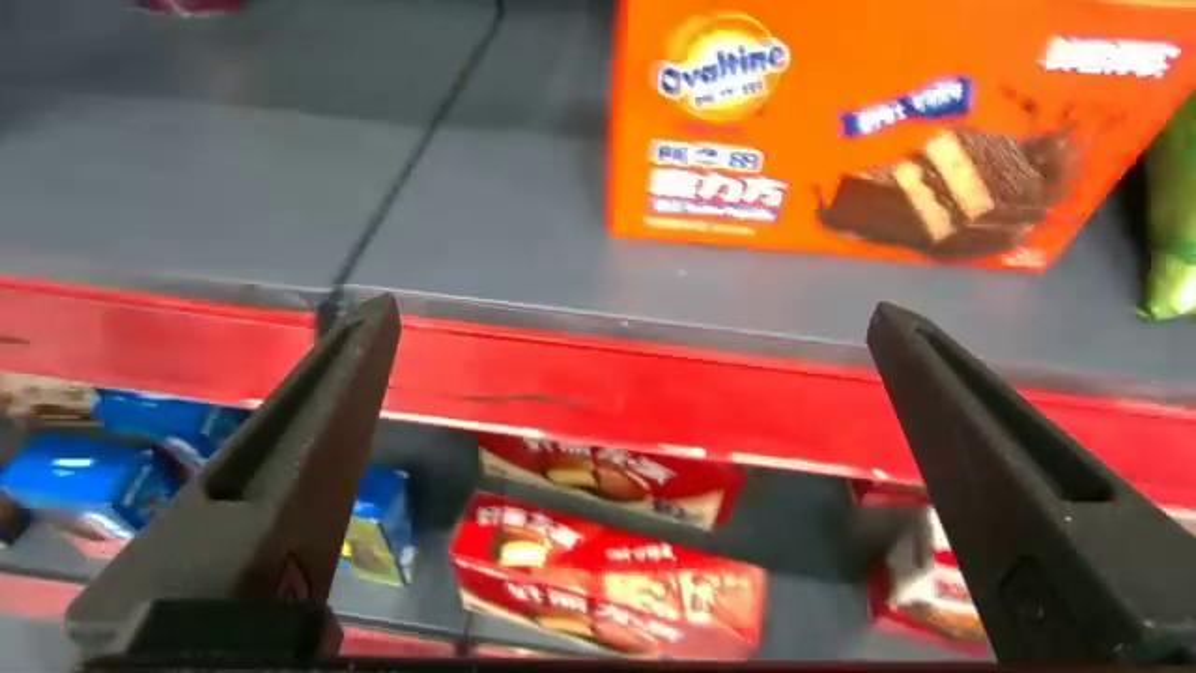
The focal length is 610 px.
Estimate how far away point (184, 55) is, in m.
0.352
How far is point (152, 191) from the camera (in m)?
0.263
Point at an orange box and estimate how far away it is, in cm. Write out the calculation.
Location: (916, 129)
Endpoints: (612, 134), (1152, 134)
Size in the image = 1152 - 612 = 540 px
Physical size ≈ 17.7 cm
Distance from the camera = focal length · physical size / size in the image = 610 · 17.7 / 540 = 20.0 cm
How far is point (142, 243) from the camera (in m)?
0.238
